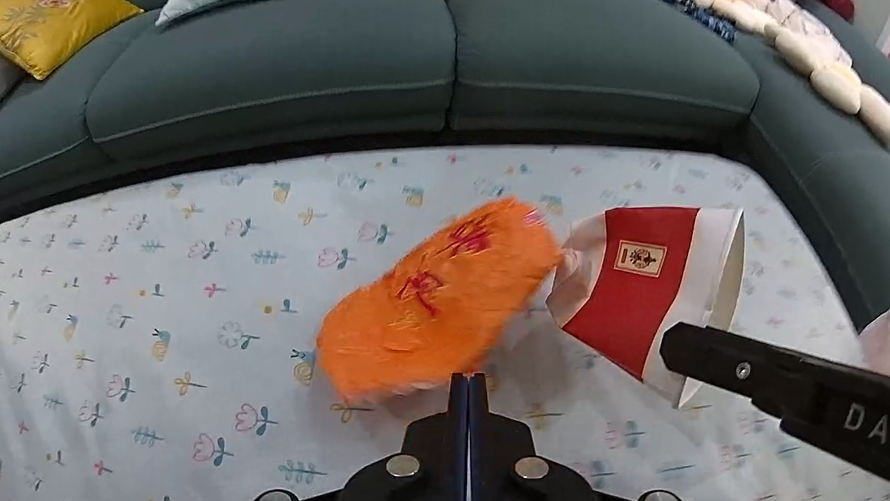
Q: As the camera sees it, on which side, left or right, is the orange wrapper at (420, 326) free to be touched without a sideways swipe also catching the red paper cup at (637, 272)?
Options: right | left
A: left
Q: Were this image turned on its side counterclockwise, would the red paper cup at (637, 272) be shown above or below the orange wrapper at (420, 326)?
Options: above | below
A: above
